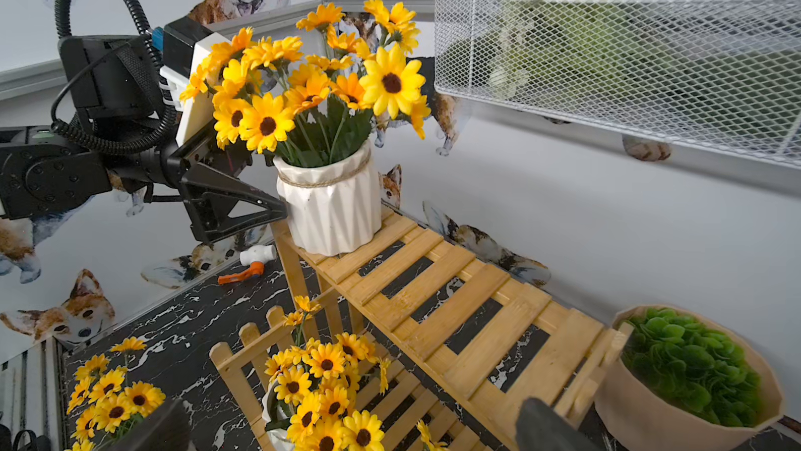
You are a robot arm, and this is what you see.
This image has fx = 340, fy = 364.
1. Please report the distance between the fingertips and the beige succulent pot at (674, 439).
438 mm
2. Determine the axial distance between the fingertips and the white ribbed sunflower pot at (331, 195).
186 mm
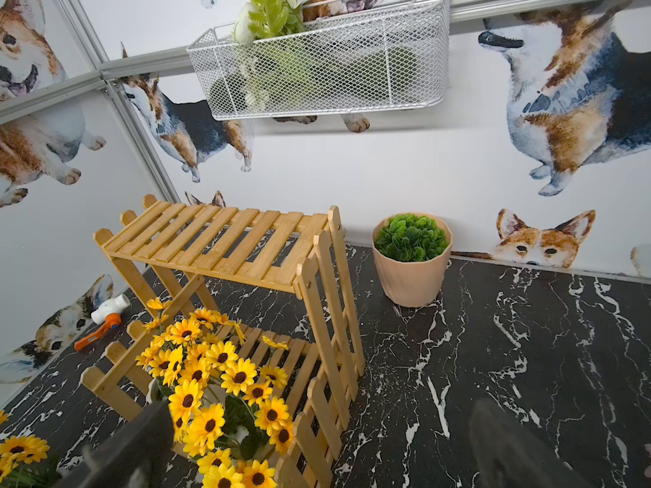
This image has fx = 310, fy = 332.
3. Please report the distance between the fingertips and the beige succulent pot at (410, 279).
446 mm
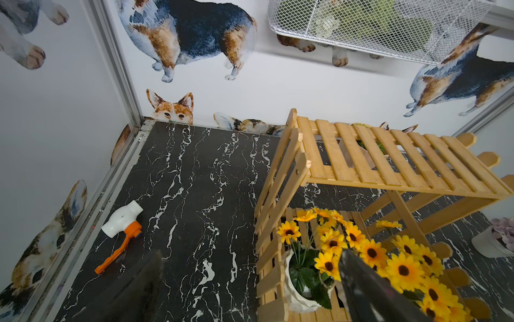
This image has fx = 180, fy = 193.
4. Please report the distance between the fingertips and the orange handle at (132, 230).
369 mm
